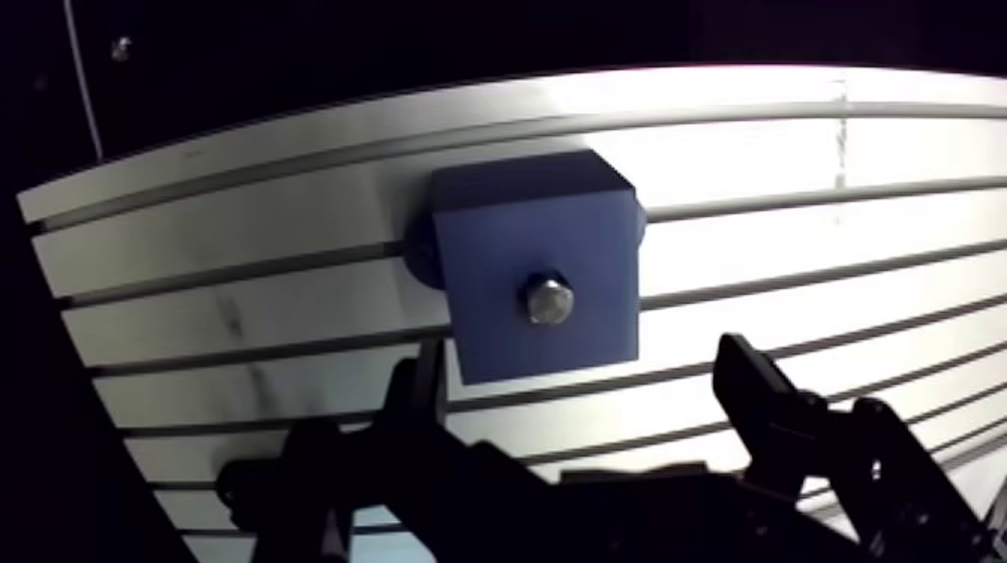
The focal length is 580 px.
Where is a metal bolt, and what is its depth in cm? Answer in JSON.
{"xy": [547, 289], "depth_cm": 20.9}
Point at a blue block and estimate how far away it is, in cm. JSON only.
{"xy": [537, 216], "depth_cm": 20.4}
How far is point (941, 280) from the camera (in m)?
0.308
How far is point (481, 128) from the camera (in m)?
0.262
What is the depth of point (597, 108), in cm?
25.6
